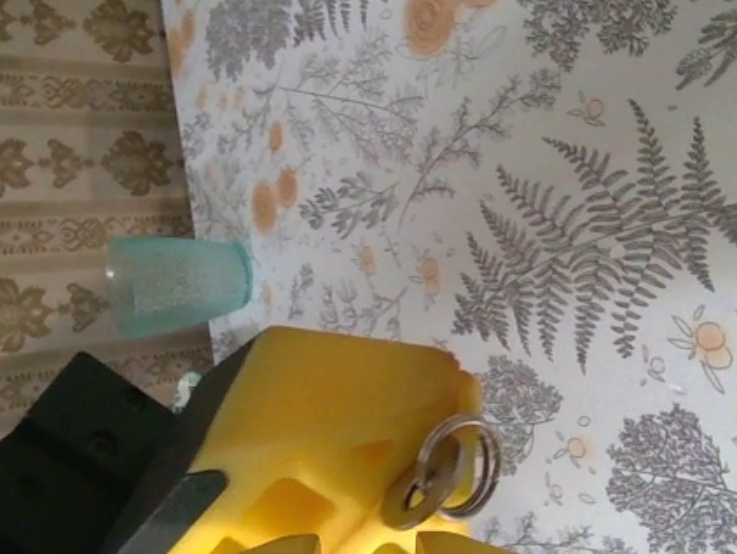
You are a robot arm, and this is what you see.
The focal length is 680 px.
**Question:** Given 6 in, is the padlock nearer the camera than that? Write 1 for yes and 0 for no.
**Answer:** I can't find the padlock in this picture.

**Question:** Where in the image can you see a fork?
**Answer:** I don't see any fork in this image.

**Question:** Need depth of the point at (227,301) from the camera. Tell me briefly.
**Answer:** The camera sees the point at (227,301) at a depth of 21.1 in.

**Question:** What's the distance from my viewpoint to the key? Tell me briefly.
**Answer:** Measured from the camera, the key is 3.9 in away.

